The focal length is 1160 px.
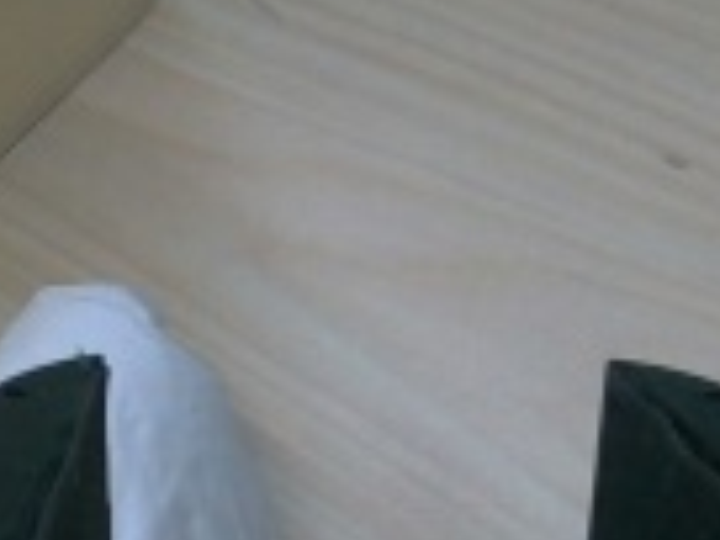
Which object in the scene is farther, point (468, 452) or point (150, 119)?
point (150, 119)

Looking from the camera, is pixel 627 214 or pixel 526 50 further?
pixel 526 50

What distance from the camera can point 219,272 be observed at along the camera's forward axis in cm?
19.6

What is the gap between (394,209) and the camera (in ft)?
0.67

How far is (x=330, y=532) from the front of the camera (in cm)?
16.6

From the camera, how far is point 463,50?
230 millimetres

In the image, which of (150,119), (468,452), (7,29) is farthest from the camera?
(150,119)

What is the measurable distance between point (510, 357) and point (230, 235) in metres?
0.05

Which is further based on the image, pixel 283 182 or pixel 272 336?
pixel 283 182

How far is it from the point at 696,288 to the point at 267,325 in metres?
0.07

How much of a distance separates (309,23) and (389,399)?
0.292 ft

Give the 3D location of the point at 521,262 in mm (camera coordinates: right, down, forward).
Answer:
(27, -1, 198)

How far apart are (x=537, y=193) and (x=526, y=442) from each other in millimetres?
50

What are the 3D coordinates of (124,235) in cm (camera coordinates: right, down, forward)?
(-4.2, -0.6, 20.1)

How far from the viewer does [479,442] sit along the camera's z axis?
17.6cm

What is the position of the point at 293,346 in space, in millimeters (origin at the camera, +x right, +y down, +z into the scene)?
(-11, 13, 187)

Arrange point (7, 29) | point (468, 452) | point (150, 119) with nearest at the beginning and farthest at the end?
1. point (468, 452)
2. point (7, 29)
3. point (150, 119)

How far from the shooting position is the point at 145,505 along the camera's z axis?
0.13 m

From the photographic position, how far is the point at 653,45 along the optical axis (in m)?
0.23

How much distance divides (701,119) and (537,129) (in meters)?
0.03

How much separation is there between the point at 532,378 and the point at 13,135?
104 mm

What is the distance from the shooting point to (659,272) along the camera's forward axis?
197mm

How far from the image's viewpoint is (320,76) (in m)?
0.23
